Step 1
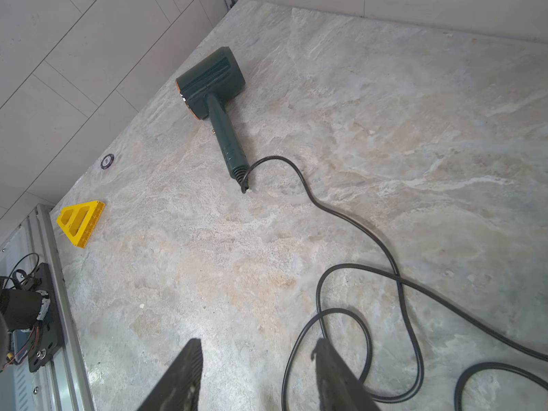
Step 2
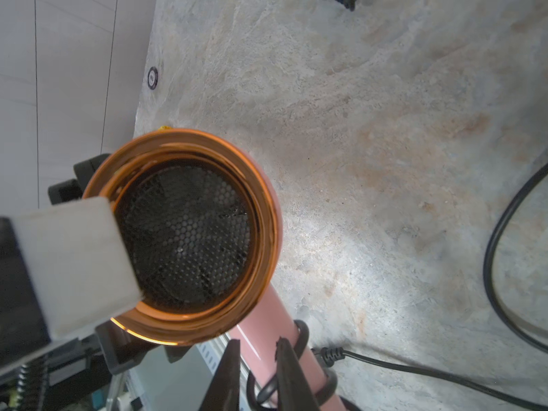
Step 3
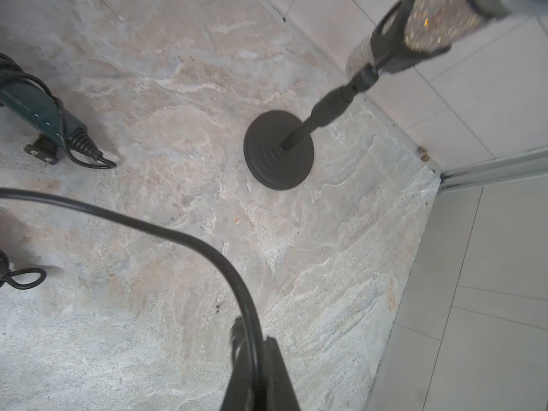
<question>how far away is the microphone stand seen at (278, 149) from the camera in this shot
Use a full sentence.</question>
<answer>In camera coordinates, the microphone stand seen at (278, 149) has a depth of 35.8 centimetres.</answer>
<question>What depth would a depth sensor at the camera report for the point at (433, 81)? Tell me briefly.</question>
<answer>The point at (433, 81) sits 41.2 centimetres from the camera.</answer>
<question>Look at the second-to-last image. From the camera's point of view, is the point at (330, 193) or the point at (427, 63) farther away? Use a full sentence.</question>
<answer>Between the point at (427, 63) and the point at (330, 193), the one lying at greater depth is the point at (330, 193).</answer>
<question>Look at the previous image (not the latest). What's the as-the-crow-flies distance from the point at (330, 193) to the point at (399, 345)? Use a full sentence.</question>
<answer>Taking depth into account, the point at (330, 193) and the point at (399, 345) are 15.2 centimetres apart.</answer>
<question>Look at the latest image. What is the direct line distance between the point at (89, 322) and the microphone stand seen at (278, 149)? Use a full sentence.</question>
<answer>The 3D distance between the point at (89, 322) and the microphone stand seen at (278, 149) comes to 32.2 centimetres.</answer>
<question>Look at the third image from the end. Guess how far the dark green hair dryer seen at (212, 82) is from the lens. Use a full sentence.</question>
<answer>Looking through the camera, the dark green hair dryer seen at (212, 82) is about 41.9 centimetres away.</answer>
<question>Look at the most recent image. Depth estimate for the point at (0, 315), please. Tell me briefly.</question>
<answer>The point at (0, 315) is at a depth of 21.7 centimetres.</answer>
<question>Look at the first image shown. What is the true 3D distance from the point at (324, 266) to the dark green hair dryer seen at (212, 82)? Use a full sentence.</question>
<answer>The point at (324, 266) and the dark green hair dryer seen at (212, 82) are 35.3 centimetres apart.</answer>
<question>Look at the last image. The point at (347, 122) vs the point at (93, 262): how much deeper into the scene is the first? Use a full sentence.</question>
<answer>The extra depth of the point at (347, 122) over the point at (93, 262) is 18.4 centimetres.</answer>
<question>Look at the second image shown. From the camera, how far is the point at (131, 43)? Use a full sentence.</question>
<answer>Looking through the camera, the point at (131, 43) is about 53.4 centimetres away.</answer>
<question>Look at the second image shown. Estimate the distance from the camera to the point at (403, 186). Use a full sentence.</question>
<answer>The camera is separated from the point at (403, 186) by 21.7 centimetres.</answer>
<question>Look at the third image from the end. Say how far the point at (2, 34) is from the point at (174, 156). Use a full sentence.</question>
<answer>The segment joining the point at (2, 34) and the point at (174, 156) has a length of 39.2 centimetres.</answer>
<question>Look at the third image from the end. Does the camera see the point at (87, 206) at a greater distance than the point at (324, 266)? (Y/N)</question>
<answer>Y</answer>
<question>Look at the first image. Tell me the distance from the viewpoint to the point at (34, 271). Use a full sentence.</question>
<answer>Looking through the camera, the point at (34, 271) is about 45.9 centimetres away.</answer>
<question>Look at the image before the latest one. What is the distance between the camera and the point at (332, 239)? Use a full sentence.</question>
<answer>Along the camera's viewing axis, the point at (332, 239) is 25.8 centimetres out.</answer>
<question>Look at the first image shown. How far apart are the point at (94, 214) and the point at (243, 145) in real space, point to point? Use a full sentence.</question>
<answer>The segment joining the point at (94, 214) and the point at (243, 145) has a length of 35.2 centimetres.</answer>
